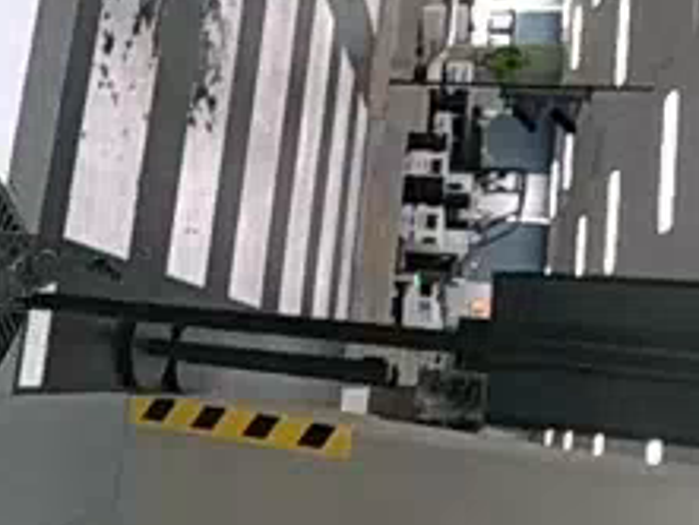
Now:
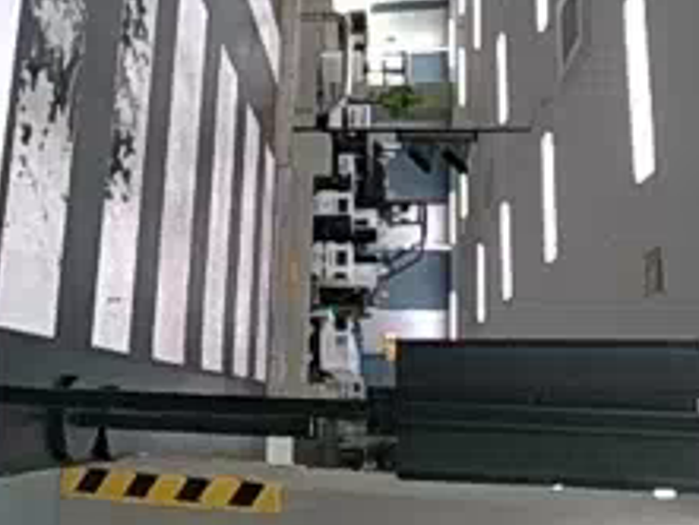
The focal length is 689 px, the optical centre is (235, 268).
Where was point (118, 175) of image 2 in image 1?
[203, 102]
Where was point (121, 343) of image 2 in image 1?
[197, 276]
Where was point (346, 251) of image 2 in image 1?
[437, 215]
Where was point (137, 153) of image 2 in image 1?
[224, 81]
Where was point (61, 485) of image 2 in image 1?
[127, 411]
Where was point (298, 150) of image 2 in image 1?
[394, 103]
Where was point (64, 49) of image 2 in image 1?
out of view
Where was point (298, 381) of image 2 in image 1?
hidden
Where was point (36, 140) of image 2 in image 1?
[118, 51]
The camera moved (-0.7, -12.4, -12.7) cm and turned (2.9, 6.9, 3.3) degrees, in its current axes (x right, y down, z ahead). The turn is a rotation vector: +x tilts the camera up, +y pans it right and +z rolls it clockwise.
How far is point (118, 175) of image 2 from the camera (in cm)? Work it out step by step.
Match in image 1: (203, 102)
Lens distortion: small
With the camera's turn undone = (203, 102) rotated by (-2.9, -6.9, -3.3) degrees = (111, 141)
Disparity in y = 141 - 175 = -34 px
Pixels from centre = 141 - 268 = -127 px
Depth = (focal length · move down - pixels from centre · move ahead) / disparity = (689 · (-12.4) - (-127) · (-12.7)) / (-34) = (-8543.6 - 1612.9) / (-34) = -10156.5 / (-34) = 298.7 cm
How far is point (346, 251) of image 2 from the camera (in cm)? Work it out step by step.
Match in image 1: (437, 215)
Lens distortion: small
With the camera's turn undone = (437, 215) rotated by (-2.9, -6.9, -3.3) degrees = (347, 242)
Disparity in y = 242 - 251 = -9 px, too small to triangulate
Depth by eye ≈ 991.8 cm
